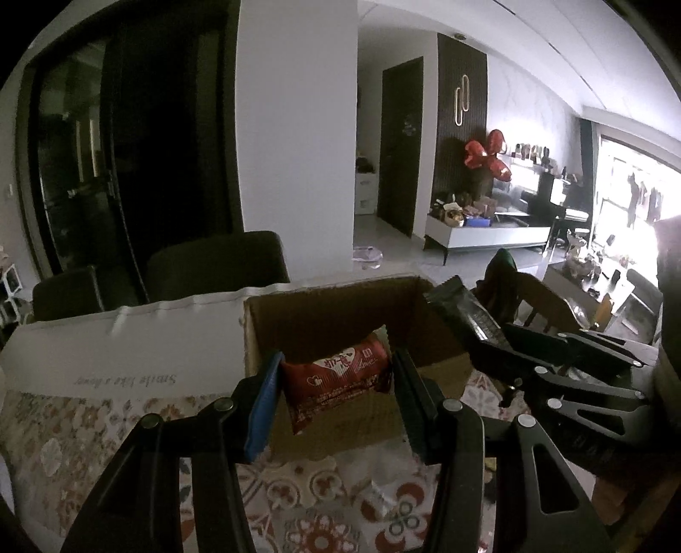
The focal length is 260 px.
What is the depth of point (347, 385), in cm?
11.1
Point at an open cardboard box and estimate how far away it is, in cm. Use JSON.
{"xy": [328, 311], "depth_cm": 32.6}
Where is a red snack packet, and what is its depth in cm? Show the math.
Location: (336, 377)
Endpoints: (285, 397), (389, 367)
Size in the image = sqrt((389 - 285)**2 + (397 - 367)**2) = 108 px
Physical size ~ 4.9 cm
Depth = focal length * physical size / size in the image = 260 * 4.9 / 108 = 11.8 cm
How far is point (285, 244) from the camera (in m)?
1.36
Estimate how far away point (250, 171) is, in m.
1.10
